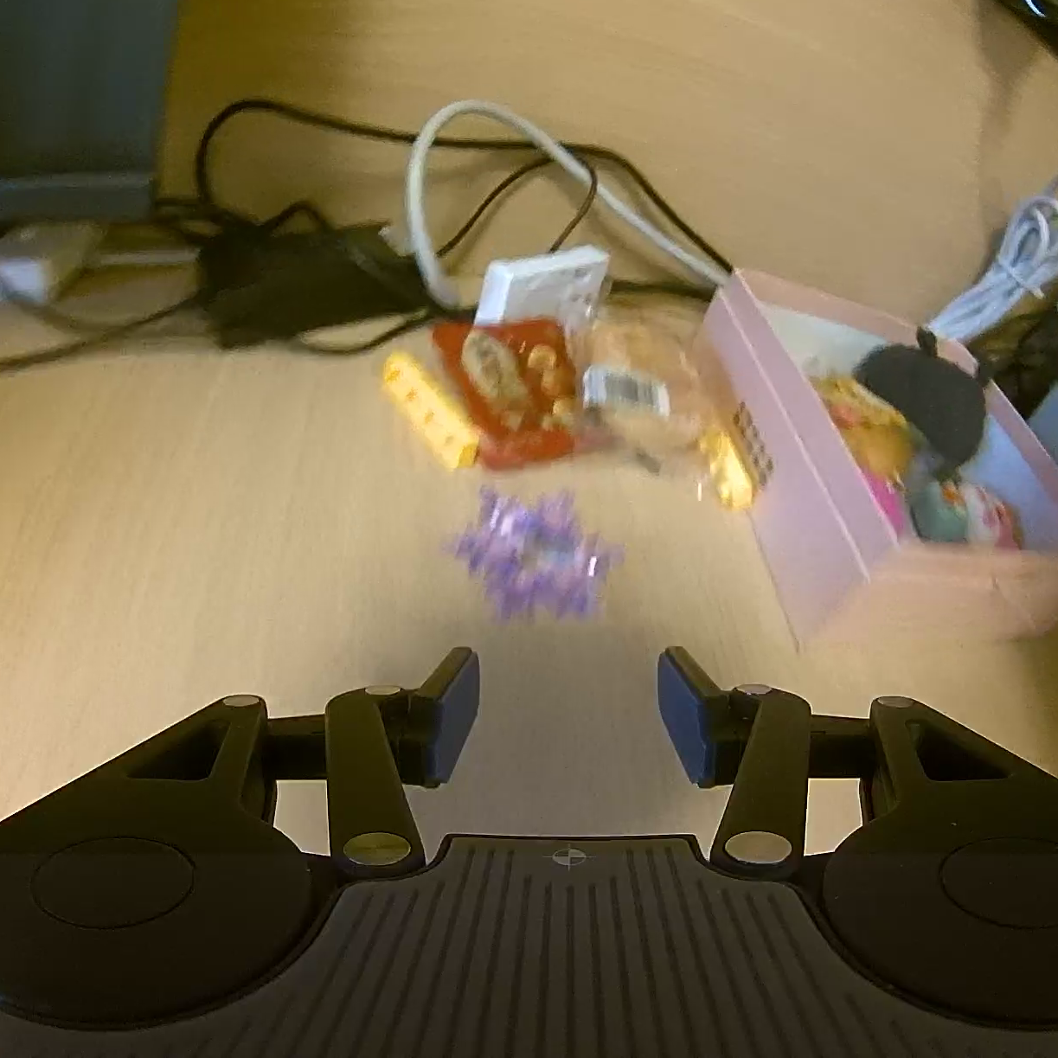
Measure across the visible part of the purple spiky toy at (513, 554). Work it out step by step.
Actual span ≈ 6.2 cm
Opposite edges: (451, 549), (615, 564)
Span in pixels = √((615 - 451)² + (564 - 549)²) = 165 px
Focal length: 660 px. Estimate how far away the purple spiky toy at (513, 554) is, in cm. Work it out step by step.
Depth = focal length · actual span / span in pixels = 660 · 6.2 / 165 = 24.8 cm
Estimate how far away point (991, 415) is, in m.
0.35
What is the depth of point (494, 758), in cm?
18.4
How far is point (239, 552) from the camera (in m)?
0.20
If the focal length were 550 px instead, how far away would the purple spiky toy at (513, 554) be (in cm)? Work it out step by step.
Depth = focal length · actual span / span in pixels = 550 · 6.2 / 165 = 20.7 cm
